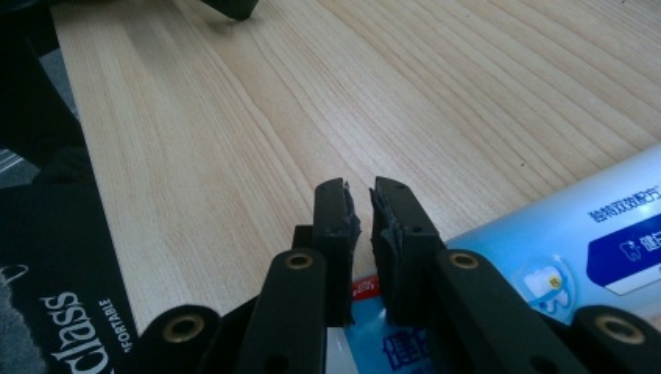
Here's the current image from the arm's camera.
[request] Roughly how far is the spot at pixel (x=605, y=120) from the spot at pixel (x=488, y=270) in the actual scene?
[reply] about 0.116 meters
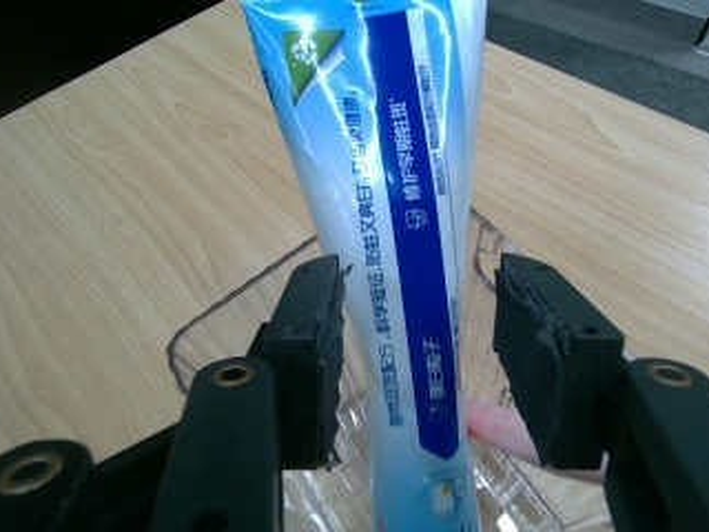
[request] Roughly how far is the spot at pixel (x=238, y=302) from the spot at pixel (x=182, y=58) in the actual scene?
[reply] about 0.258 meters
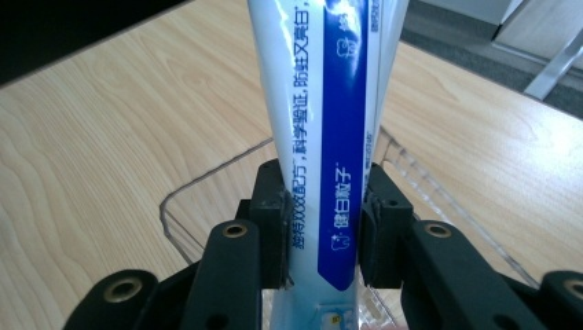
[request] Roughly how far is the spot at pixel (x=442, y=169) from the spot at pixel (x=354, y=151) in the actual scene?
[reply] about 0.195 meters
